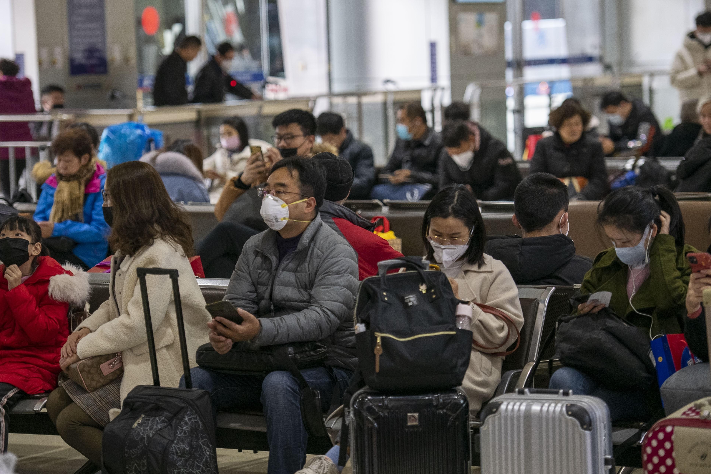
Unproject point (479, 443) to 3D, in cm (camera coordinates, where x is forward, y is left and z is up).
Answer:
(633, -43, -71)

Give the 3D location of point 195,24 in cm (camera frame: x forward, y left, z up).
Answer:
(3120, 273, 362)

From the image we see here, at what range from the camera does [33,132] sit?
22.6 meters

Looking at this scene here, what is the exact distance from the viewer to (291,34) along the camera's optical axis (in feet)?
107

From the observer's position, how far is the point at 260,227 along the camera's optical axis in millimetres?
11090

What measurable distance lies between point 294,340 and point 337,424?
0.36m

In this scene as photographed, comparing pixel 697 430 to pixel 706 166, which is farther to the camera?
pixel 706 166

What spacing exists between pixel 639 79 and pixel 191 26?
29.1 feet

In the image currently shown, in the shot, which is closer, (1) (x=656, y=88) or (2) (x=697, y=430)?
(2) (x=697, y=430)

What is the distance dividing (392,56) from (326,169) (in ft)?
78.4

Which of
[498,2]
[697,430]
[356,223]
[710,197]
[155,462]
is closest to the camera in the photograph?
[697,430]

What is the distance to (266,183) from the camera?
765cm

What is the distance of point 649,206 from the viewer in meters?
6.74

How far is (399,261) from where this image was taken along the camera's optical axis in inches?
247

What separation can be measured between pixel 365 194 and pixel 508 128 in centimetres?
1098

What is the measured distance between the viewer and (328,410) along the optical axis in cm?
722

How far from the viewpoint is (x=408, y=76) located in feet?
106

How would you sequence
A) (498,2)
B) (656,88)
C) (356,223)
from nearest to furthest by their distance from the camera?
1. (356,223)
2. (656,88)
3. (498,2)

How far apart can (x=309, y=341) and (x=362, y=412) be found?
113 centimetres

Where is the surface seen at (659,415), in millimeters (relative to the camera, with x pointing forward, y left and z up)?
(6480, -1077, -633)

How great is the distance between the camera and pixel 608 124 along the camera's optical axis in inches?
980

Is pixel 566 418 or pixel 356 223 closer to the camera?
pixel 566 418

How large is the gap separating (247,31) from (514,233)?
22.3 m
